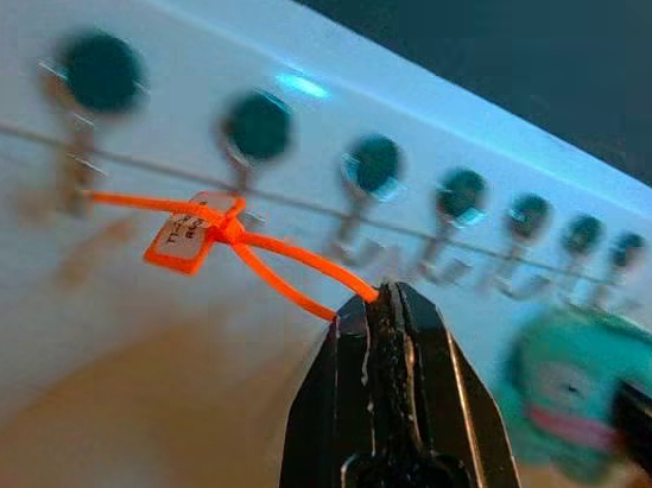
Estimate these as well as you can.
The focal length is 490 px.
est. distance point (67, 140) to point (445, 410) (cm) = 10.2
point (570, 196) distance to camera (cm) = 21.0
est. distance point (89, 4) to point (575, 242) (cm) = 20.8
distance camera to point (67, 140) (cm) = 11.4
